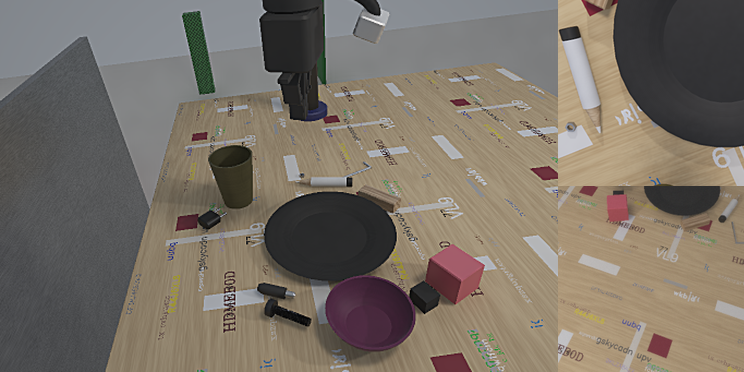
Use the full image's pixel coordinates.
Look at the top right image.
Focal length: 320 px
Check whether the distance from the camera to the nut at (572, 124) is below 40 cm.
Answer:
yes
Check whether the distance from the camera to the spot at pixel (737, 28) is below 10 cm.
Answer:
no
Check whether the distance from the camera to the plate at (729, 40) is below 55 cm.
Answer:
yes
Check whether the distance from the camera to the marker at (582, 73) is below 17 cm.
Answer:
no
Check whether the distance from the camera to the spot at pixel (577, 130) is below 57 cm.
Answer:
yes
Check whether the distance from the camera to the spot at pixel (571, 14) is below 50 cm.
Answer:
yes
